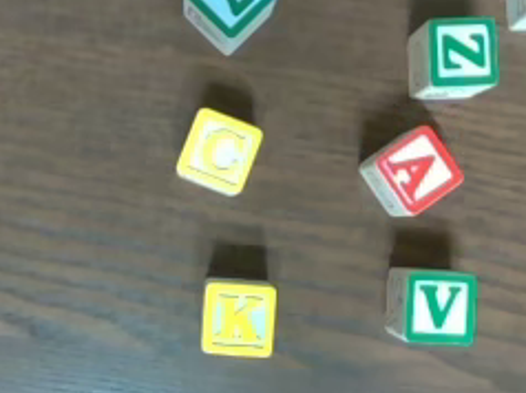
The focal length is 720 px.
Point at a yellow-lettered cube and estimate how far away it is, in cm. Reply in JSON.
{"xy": [222, 142], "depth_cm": 30.7}
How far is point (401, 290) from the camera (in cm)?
31.6
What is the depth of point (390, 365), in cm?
33.6
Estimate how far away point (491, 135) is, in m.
0.337
